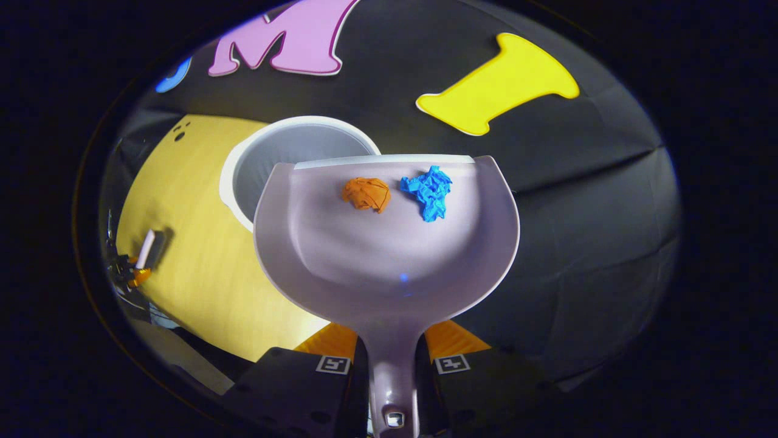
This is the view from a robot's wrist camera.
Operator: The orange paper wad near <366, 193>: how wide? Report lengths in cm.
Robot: Somewhere near 4.2 centimeters.
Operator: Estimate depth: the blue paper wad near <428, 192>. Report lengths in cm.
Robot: That's 15.7 centimeters.
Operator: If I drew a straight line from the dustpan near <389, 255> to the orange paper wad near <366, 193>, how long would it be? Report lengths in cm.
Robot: 6.2 centimeters
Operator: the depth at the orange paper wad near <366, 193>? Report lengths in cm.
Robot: Maybe 15.8 centimeters.
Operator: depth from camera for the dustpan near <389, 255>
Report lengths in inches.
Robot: I'd say 6.3 inches.
